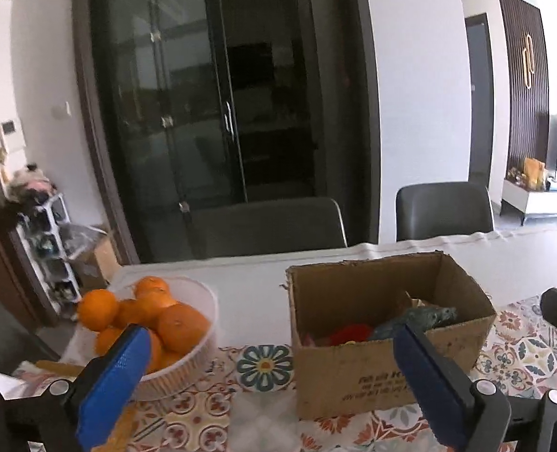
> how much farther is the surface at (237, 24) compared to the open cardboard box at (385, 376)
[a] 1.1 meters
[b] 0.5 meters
a
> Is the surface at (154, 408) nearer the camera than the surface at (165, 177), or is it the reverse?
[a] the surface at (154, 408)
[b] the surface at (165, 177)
a
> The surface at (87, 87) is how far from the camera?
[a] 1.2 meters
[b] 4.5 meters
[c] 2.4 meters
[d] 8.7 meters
a
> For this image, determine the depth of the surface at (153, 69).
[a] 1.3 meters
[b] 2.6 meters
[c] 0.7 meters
a
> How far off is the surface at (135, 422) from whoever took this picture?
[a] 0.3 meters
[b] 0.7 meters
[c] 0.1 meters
a
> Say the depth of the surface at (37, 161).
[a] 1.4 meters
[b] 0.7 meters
a
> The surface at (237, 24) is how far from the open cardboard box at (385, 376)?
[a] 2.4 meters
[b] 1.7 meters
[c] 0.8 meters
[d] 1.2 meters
b
